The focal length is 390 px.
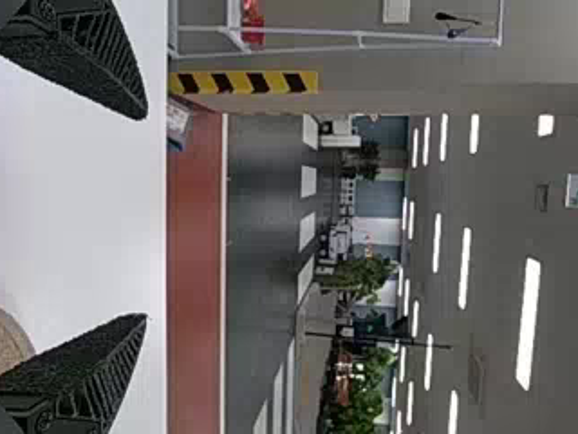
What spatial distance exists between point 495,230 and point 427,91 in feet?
11.48

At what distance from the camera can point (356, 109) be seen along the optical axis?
95.82 inches

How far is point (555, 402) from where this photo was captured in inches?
122.68

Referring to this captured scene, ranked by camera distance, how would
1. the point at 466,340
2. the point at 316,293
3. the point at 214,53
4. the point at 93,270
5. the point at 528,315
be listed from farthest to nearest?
the point at 316,293, the point at 466,340, the point at 528,315, the point at 214,53, the point at 93,270

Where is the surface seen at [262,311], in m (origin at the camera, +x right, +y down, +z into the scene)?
(-0.291, 1.069, 4.428)

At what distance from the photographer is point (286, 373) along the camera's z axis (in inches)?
228.04

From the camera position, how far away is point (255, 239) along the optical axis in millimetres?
4050

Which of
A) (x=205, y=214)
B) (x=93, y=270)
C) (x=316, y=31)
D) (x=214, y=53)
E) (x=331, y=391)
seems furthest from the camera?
(x=331, y=391)

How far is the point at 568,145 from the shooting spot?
3090 mm

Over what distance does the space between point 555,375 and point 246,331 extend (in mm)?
2726

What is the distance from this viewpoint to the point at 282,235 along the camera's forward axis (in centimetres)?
533.0

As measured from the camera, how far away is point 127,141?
1.333ft

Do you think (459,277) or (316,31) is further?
(459,277)

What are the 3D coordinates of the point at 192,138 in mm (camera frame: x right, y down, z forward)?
(-614, -502, 2515)

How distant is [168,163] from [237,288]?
163.7cm

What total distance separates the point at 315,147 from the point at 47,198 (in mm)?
7820

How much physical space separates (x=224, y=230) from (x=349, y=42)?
1813 mm

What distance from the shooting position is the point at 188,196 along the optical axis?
2.52m

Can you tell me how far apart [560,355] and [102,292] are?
3.76 metres

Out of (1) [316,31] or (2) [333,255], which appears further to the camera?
(2) [333,255]

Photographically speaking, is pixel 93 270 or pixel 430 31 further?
pixel 430 31

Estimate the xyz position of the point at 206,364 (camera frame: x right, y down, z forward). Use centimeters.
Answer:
(-61.4, 110.6, 295.4)

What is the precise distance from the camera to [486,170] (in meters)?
5.21
